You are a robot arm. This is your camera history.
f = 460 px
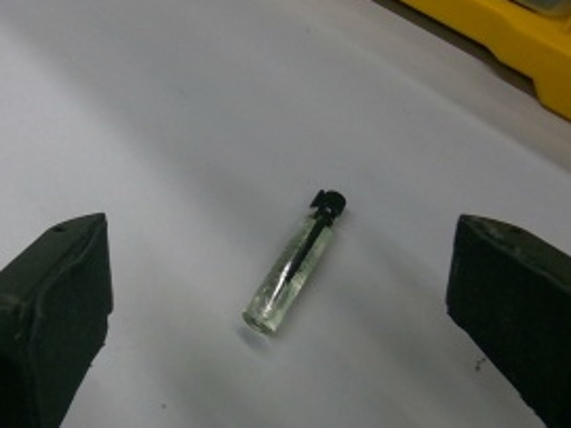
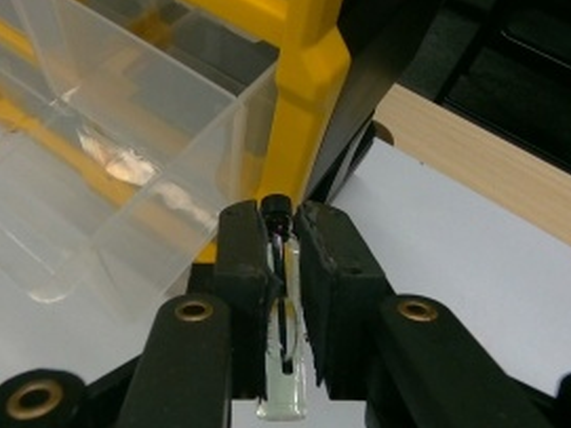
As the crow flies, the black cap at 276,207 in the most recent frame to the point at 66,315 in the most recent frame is 23.7cm.
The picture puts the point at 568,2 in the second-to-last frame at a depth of 18.4cm.
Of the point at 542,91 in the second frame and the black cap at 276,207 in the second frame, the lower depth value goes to the black cap at 276,207 in the second frame.
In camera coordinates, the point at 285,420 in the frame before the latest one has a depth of 12.0cm.
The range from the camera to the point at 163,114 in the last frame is 18.0cm.
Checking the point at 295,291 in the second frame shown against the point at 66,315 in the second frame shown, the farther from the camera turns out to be the point at 66,315 in the second frame shown.
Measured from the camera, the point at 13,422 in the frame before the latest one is 6.0cm away.
